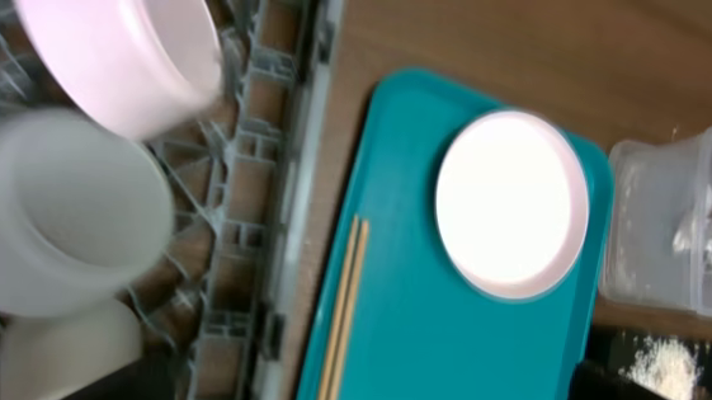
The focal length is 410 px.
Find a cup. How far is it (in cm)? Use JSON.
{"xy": [71, 210], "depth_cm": 20.2}
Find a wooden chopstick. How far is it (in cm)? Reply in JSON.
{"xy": [339, 306], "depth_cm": 36.5}
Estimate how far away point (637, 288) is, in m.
0.472
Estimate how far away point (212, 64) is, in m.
0.251
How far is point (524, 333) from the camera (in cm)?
43.8
